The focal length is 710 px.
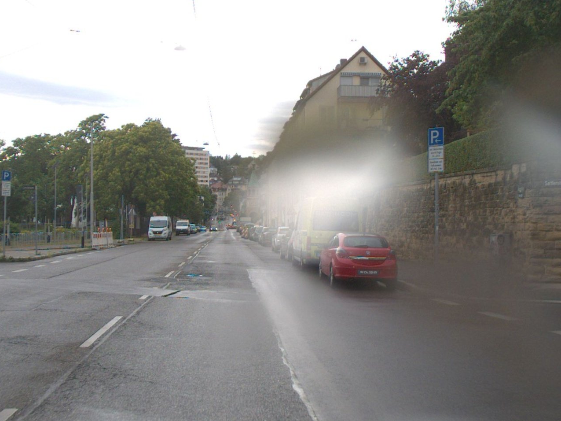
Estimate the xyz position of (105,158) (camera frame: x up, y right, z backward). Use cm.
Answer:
(553, -1949, -7844)

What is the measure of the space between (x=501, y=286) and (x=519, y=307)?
9.29 feet

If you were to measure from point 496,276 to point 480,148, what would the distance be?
17.1 feet

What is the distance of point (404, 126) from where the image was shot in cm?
3362

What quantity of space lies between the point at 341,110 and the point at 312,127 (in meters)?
3.25

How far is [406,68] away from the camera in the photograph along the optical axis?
112ft

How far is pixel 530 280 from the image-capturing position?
1791 cm

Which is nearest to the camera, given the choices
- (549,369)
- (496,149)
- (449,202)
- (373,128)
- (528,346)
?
(549,369)

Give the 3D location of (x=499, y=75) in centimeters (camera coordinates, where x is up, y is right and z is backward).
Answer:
(365, 621, -2049)

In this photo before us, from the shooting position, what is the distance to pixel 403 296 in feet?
53.2

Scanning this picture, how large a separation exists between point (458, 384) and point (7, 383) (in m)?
4.32

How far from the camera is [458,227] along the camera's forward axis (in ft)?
79.0

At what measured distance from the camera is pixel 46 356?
8089mm

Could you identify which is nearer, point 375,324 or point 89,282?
point 375,324

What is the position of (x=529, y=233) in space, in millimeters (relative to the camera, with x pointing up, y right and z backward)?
(-552, 6320, -18357)

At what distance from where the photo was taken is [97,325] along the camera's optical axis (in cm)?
1042

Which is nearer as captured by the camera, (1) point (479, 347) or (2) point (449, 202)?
(1) point (479, 347)

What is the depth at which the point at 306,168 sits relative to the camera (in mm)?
68411

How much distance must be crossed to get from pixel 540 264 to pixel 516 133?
3993mm

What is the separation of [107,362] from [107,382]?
3.13 feet

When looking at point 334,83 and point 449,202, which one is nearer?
point 449,202

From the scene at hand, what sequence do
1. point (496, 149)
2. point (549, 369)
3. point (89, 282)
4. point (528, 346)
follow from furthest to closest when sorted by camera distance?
point (496, 149) → point (89, 282) → point (528, 346) → point (549, 369)

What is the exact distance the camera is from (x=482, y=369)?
7.40 meters
